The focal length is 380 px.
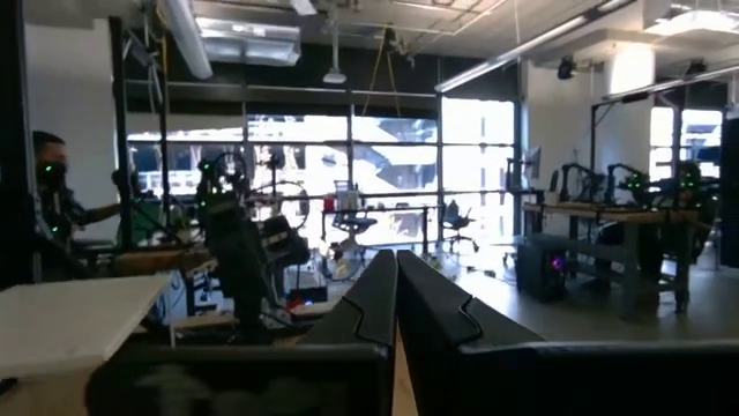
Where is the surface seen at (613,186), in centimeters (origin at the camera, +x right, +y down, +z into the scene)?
(219.6, -16.4, 332.1)

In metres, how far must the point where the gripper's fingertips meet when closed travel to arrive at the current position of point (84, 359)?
0.391

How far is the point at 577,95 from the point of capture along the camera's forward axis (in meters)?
4.671

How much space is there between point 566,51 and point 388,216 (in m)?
2.981

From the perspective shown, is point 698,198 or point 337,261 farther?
point 337,261

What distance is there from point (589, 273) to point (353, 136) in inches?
116.85

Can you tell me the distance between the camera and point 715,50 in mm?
4369

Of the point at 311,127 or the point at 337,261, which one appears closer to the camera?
the point at 337,261

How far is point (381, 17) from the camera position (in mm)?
3879

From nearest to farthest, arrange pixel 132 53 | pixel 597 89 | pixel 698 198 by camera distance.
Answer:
pixel 132 53 → pixel 698 198 → pixel 597 89

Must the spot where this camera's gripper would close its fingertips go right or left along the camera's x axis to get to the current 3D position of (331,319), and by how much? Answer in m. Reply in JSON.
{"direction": "left", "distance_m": 0.017}

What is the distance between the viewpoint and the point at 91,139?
353.8 centimetres

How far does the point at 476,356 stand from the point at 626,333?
3359mm

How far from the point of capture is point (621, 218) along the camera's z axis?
285.2 centimetres

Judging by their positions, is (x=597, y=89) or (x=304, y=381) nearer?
(x=304, y=381)

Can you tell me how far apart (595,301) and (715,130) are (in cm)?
247.3

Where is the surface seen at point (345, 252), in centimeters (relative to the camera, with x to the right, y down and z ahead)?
(-24.9, 54.0, 429.9)

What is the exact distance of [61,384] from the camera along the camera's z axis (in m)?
0.589

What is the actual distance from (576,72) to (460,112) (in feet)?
4.962

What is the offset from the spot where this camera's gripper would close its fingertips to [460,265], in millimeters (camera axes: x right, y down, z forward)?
(1156, 738, 4627)

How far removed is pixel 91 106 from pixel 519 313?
4.349m

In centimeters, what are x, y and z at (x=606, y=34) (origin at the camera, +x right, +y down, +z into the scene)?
(272.1, -194.3, 422.3)

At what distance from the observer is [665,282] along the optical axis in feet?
9.879

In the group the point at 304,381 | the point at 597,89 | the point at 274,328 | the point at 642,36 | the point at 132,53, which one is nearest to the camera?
the point at 304,381

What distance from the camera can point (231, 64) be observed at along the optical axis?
14.583 feet

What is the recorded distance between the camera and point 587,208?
3.185m

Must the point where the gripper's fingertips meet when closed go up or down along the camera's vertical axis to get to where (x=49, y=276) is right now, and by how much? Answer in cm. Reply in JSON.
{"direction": "down", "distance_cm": 10.4}
